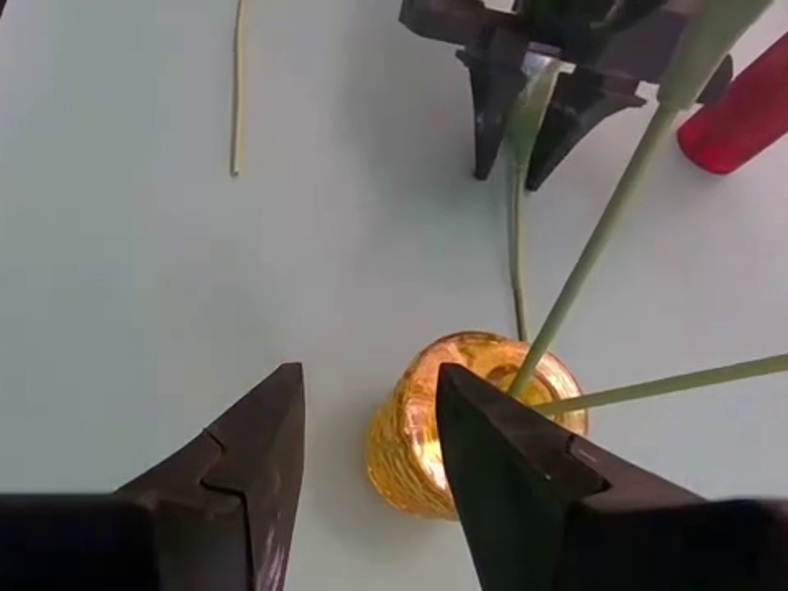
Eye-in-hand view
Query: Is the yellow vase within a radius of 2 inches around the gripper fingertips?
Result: No.
